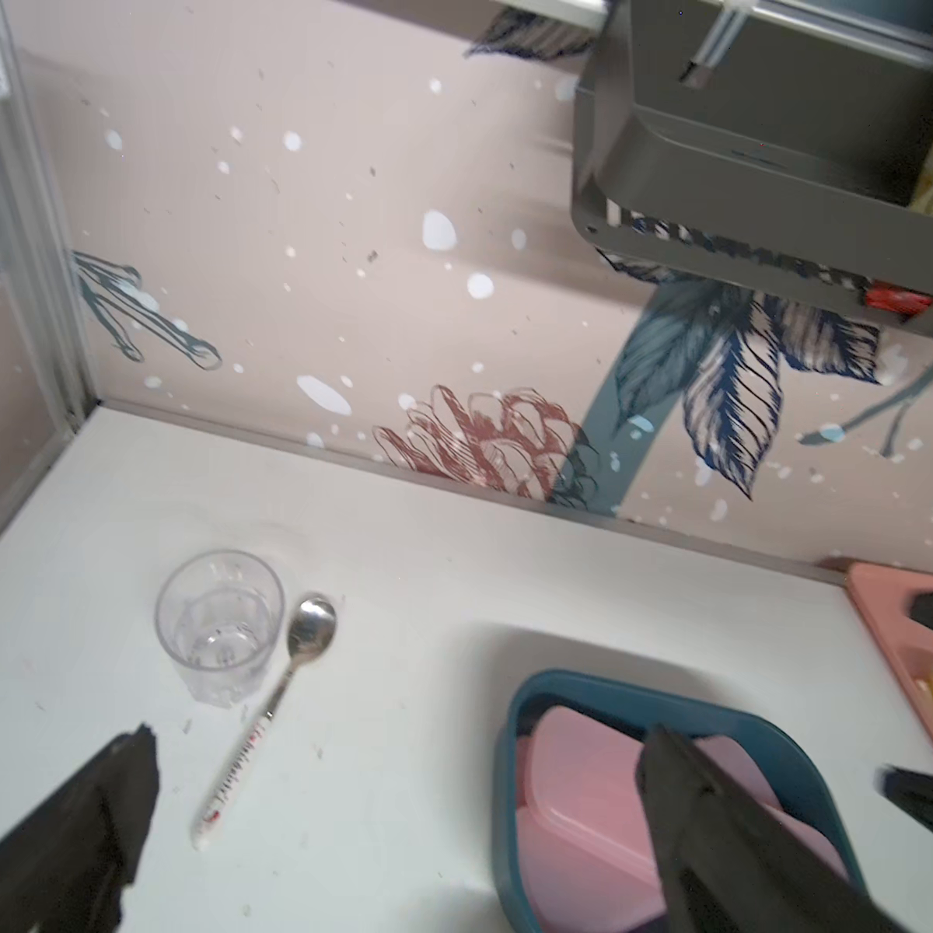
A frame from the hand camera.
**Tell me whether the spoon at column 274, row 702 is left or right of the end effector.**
left

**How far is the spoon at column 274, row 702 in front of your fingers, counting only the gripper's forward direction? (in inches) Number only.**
9

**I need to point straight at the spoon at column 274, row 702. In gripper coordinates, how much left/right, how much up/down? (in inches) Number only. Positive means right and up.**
(-4, -10)

